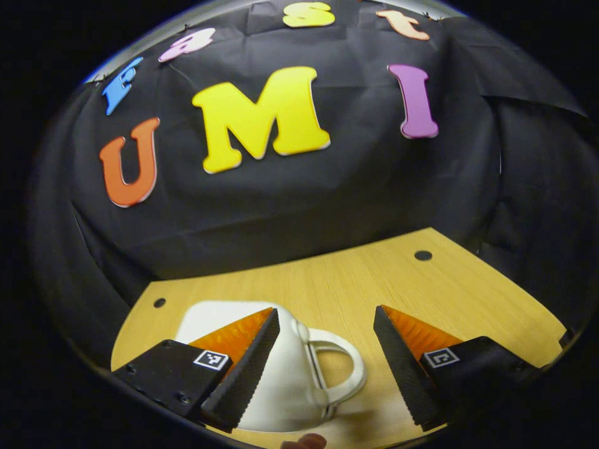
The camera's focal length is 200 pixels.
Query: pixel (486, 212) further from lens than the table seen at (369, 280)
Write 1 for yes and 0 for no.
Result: 1
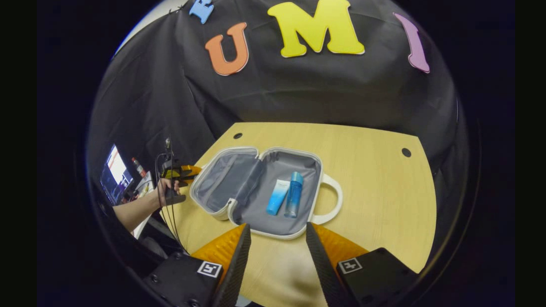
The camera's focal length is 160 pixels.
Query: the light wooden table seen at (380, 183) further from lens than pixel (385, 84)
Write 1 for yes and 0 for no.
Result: 0
